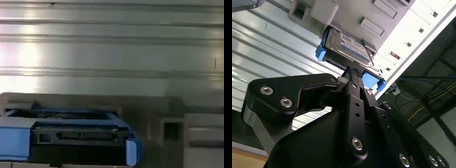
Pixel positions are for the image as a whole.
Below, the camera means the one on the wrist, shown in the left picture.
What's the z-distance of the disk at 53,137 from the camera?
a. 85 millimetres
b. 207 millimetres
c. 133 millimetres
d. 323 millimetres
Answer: b. 207 millimetres
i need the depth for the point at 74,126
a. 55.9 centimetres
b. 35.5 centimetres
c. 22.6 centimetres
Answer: c. 22.6 centimetres
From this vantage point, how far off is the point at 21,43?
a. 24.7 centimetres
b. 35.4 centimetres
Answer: b. 35.4 centimetres
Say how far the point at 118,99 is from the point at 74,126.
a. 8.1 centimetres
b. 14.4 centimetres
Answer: b. 14.4 centimetres
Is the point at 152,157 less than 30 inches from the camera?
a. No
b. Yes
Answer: b. Yes
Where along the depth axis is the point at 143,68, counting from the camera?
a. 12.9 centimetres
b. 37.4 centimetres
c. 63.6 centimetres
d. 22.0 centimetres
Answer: b. 37.4 centimetres
